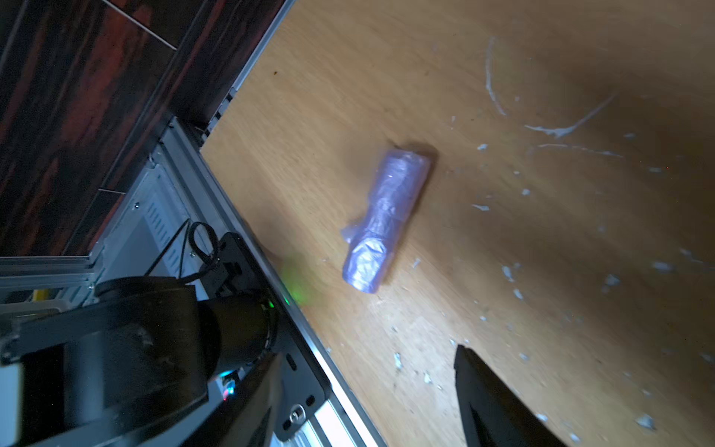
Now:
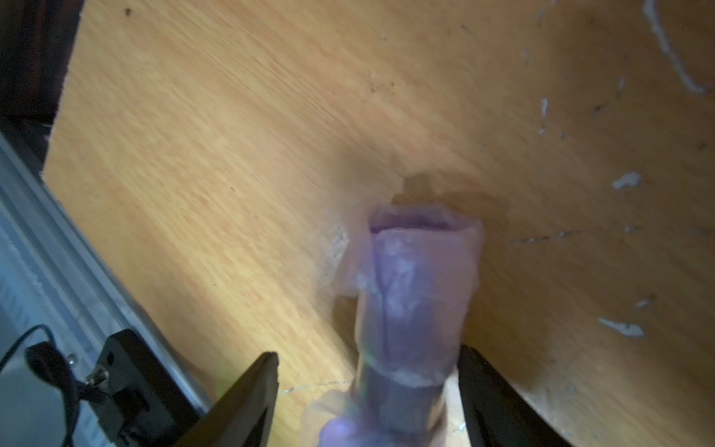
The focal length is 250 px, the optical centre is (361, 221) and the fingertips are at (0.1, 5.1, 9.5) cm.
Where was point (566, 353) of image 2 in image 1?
[459, 221]
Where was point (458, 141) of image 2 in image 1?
[419, 132]
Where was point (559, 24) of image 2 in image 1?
[459, 89]
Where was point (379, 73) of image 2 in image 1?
[389, 104]
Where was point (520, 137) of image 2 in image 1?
[444, 130]
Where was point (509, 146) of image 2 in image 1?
[440, 133]
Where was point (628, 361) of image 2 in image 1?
[484, 222]
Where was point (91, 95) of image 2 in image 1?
[244, 109]
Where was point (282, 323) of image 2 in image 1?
[328, 222]
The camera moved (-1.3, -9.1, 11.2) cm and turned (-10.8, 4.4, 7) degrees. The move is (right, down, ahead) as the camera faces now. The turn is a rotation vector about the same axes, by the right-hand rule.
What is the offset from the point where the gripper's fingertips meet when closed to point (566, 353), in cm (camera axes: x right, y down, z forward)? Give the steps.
Same point in image 1: (459, 221)
Lens distortion: small
Corrected for the turn = (459, 221) rotated by (10.8, -4.4, -7) degrees = (436, 163)
Shift in y = 163 - 353 = -190 px
Pixels from centre = 163 - 221 = -58 px
Depth = (focal length * move down - pixels from centre * move ahead) / shift = (250 * (-9.1) - (-58) * 11.2) / (-190) = (-2275 - (-649.6)) / (-190) = -1625.4 / (-190) = 8.6 cm
Right of the camera: about 7.0 cm
Down from the camera: about 4.2 cm
Offset = (right, down, depth) - fingertips = (7.0, 4.2, 8.6) - (0.1, 5.1, 9.5) = (6.9, -0.9, -0.9) cm
Would the fingertips close on that exact spot? no
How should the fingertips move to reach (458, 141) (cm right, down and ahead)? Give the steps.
Same point in image 1: (419, 132)
Lens distortion: small, but non-square pixels can throw off triangulation
Depth: about 9.5 cm
Right of the camera: about 3.7 cm
Down from the camera: about -2.8 cm
Offset = (right, down, depth) - fingertips = (3.7, -2.8, 9.5) - (0.1, 5.1, 9.5) = (3.6, -7.9, 0.0) cm
Would the fingertips close on that exact spot? no
